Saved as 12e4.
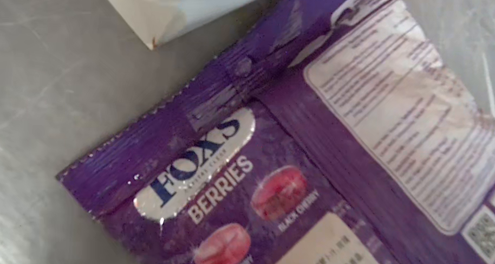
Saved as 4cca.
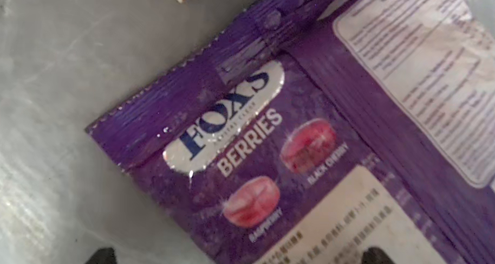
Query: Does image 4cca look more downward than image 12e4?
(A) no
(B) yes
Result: B
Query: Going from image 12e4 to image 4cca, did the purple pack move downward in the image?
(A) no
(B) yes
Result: A
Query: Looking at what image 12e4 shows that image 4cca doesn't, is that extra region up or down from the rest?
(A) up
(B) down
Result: A
